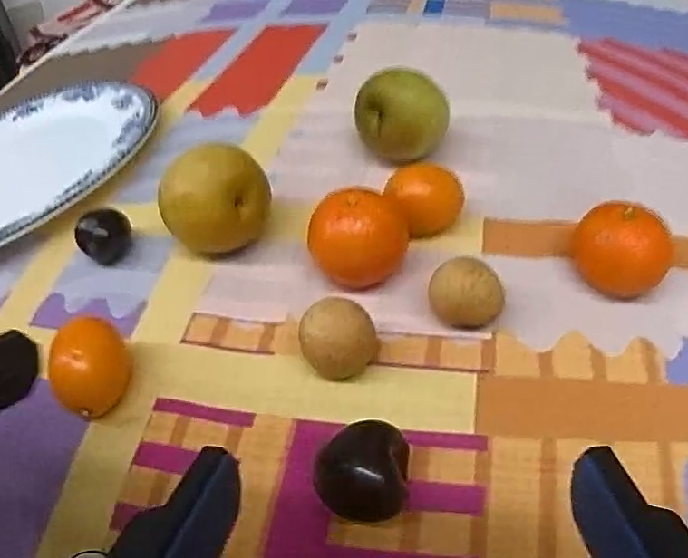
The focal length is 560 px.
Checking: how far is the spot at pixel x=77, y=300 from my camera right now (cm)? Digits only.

24.1

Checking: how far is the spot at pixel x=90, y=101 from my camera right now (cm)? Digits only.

38.7

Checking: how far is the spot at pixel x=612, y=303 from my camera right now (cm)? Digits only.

20.8

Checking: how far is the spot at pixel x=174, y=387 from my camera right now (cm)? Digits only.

20.0

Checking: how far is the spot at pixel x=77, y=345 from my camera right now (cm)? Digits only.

18.4

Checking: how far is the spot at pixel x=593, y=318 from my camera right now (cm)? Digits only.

20.4

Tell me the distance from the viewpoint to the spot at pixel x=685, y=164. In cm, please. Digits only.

27.7

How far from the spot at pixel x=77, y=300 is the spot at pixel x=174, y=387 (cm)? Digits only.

8.0

